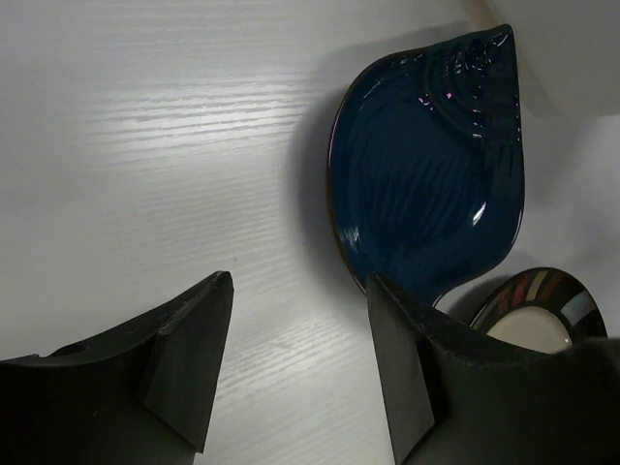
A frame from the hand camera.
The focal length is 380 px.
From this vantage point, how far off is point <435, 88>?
Depth: 236 mm.
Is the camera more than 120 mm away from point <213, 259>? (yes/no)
Yes.
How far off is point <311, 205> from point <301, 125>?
Just about 46 mm.
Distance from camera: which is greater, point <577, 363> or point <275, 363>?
point <275, 363>
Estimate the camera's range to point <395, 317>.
Close to 99 mm.
